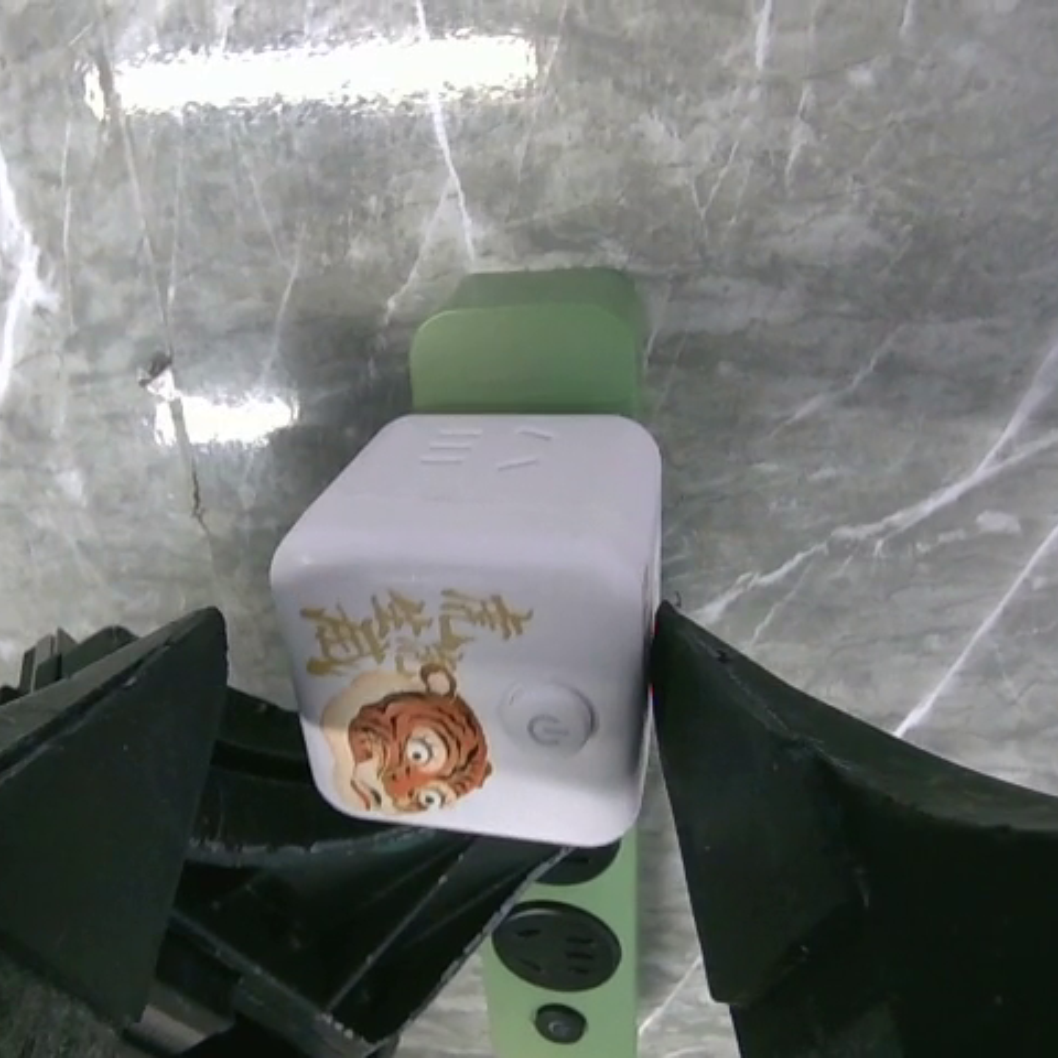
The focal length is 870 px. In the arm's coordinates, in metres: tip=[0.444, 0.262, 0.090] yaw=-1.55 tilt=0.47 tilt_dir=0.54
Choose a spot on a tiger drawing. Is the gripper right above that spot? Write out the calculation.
Tiger drawing: at (415, 739)
Going straight down, the gripper lands at: (432, 632)
Error right in the image ≈ 0.002 m
Error up in the image ≈ -0.009 m
Image right, in the arm's axes = (cos(yaw), sin(yaw)) = (cos(-1.55), sin(-1.55)) = (0.021, -1.000)
Image up, in the arm's axes = (-sin(yaw), cos(yaw)) = (1.000, 0.021)
Move = error right * image right + error up * image up = 0.002 * (0.021, -1.000) + (-0.009) * (1.000, 0.021) = (-0.009, -0.002) m
Target = tip + move = (0.444, 0.262) + (-0.009, -0.002) = (0.435, 0.260) m
Distance to move = sqrt((-0.009)^2 + (-0.002)^2) = 0.009 m
Lined up (within 0.02 m)? 0.009 < 0.02, so yes
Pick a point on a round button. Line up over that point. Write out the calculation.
Round button: at (549, 715)
Going straight down, the gripper lands at: (432, 632)
Error right in the image ≈ 0.023 m
Error up in the image ≈ -0.001 m
Image right, in the arm's axes = (cos(yaw), sin(yaw)) = (cos(-1.55), sin(-1.55)) = (0.021, -1.000)
Image up, in the arm's axes = (-sin(yaw), cos(yaw)) = (1.000, 0.021)
Move = error right * image right + error up * image up = 0.023 * (0.021, -1.000) + (-0.001) * (1.000, 0.021) = (-0.001, -0.023) m
Target = tip + move = (0.444, 0.262) + (-0.001, -0.023) = (0.443, 0.239) m
Distance to move = sqrt((-0.001)^2 + (-0.023)^2) = 0.023 m
Already lined up (within 0.02 m)? 0.023 >= 0.02, so no
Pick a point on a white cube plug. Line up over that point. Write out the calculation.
White cube plug: at (470, 552)
Going straight down, the gripper lands at: (432, 632)
Error right in the image ≈ 0.009 m
Error up in the image ≈ 0.024 m
Image right, in the arm's axes = (cos(yaw), sin(yaw)) = (cos(-1.55), sin(-1.55)) = (0.021, -1.000)
Image up, in the arm's axes = (-sin(yaw), cos(yaw)) = (1.000, 0.021)
Move = error right * image right + error up * image up = 0.009 * (0.021, -1.000) + 0.024 * (1.000, 0.021) = (0.024, -0.008) m
Target = tip + move = (0.444, 0.262) + (0.024, -0.008) = (0.468, 0.254) m
Distance to move = sqrt(0.024^2 + (-0.008)^2) = 0.025 m
Already lined up (within 0.02 m)? 0.025 >= 0.02, so no
